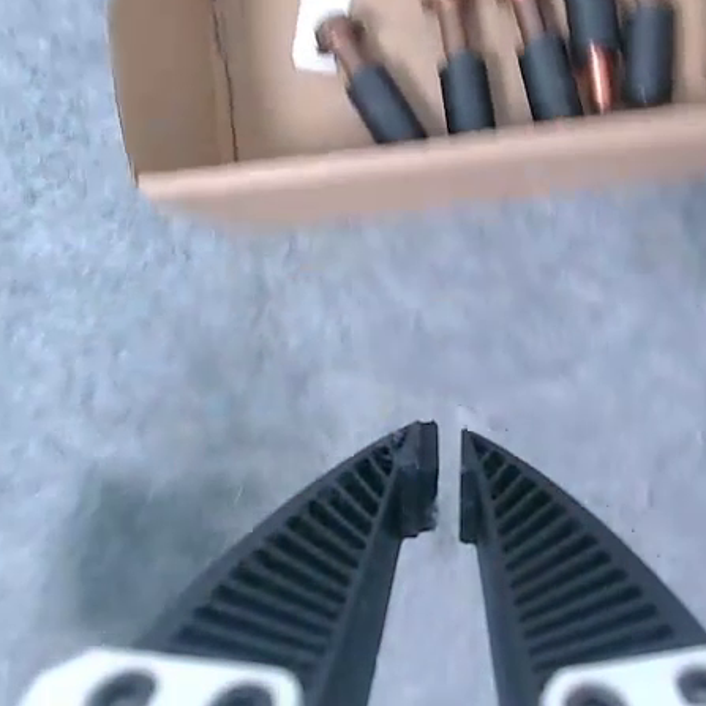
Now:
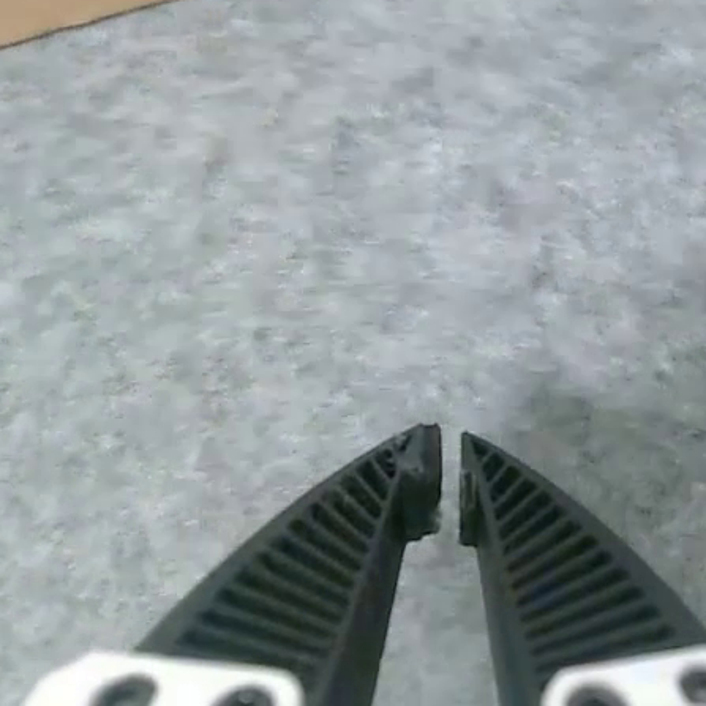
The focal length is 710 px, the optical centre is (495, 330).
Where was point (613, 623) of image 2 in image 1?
on the gripper
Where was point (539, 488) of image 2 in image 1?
on the gripper
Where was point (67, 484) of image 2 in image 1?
hidden
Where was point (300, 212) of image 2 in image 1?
[690, 412]
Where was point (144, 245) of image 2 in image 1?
[574, 413]
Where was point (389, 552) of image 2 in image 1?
on the gripper
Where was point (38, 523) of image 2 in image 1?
hidden
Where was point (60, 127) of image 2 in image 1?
[513, 294]
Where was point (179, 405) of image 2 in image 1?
hidden
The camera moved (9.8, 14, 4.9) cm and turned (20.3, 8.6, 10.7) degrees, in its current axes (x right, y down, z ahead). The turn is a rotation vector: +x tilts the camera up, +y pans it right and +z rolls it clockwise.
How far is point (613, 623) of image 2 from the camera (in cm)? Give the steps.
Match in image 1: it moves with the camera, so can't triangulate
Depth by eye ≈ 8.7 cm
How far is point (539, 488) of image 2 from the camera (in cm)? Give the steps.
Match in image 1: it moves with the camera, so can't triangulate
Depth by eye ≈ 11.3 cm
